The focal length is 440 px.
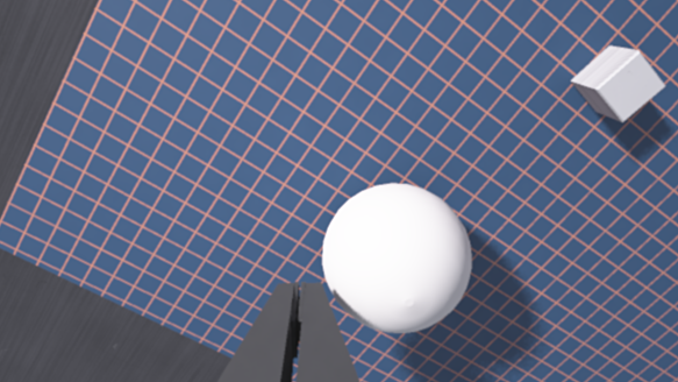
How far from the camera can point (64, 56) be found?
0.157 metres

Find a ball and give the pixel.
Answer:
[397, 257]

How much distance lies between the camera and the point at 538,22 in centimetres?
15.7

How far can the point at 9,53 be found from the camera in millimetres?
156

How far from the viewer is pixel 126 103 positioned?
0.162 meters

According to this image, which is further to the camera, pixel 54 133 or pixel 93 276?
pixel 93 276

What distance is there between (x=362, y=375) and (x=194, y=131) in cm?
14.1

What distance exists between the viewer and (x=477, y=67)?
0.532 ft

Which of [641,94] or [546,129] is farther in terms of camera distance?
[546,129]

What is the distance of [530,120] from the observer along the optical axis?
0.171 meters

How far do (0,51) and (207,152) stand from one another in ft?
0.259

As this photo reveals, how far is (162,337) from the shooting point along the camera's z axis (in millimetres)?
208

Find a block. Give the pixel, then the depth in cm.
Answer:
[617,83], 15.0 cm

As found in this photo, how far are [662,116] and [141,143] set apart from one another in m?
0.200

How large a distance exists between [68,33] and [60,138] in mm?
39

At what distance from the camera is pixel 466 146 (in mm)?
174

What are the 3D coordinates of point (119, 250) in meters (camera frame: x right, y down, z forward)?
(-0.093, 0.025, 0.186)

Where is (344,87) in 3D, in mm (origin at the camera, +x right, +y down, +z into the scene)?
(2, -38, 163)
